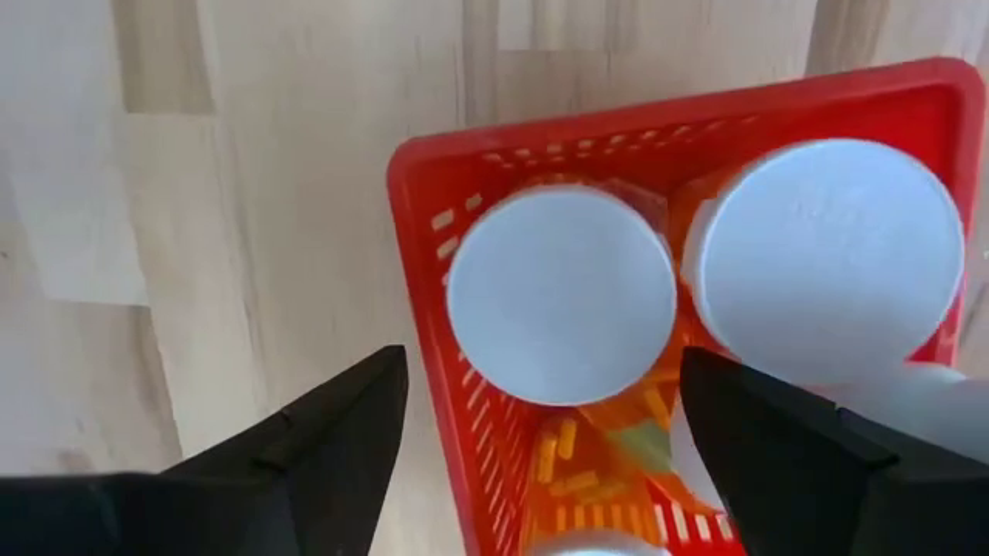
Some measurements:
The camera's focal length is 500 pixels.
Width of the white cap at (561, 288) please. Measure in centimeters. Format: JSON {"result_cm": 4.4}
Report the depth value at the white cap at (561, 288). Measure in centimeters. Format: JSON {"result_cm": 9.6}
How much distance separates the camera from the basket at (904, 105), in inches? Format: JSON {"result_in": 3.7}
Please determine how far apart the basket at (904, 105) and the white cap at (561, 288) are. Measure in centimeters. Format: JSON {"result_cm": 7.4}
